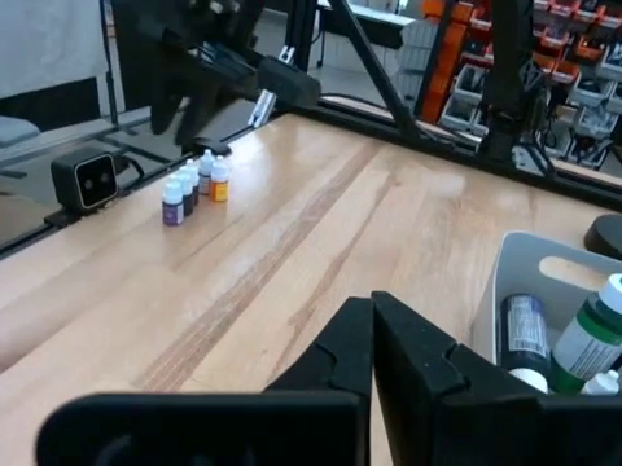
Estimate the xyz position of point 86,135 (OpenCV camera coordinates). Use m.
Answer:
(-1.249, -0.545, 2.389)

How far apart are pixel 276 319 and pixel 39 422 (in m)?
0.156

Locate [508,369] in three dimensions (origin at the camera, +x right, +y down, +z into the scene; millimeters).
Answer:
(134, 93, 277)

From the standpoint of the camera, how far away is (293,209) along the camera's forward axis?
466 mm

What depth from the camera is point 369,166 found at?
60.2 cm

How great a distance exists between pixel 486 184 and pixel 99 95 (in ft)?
7.793

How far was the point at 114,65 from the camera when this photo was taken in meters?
2.385

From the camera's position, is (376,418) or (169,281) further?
(169,281)

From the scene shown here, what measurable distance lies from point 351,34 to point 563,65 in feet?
5.504

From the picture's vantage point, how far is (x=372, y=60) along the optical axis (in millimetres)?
655

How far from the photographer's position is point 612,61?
1.718m

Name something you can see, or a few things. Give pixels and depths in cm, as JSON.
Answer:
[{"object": "pale tray", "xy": [522, 260], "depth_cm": 33.2}]

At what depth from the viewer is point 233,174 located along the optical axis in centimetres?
51.6

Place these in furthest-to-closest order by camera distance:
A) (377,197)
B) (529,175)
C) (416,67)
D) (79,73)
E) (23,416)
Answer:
(416,67), (79,73), (529,175), (377,197), (23,416)

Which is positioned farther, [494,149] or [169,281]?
[494,149]

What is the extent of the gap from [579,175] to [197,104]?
2.079 ft

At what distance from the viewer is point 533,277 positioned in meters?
0.335

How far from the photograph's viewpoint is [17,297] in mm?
304
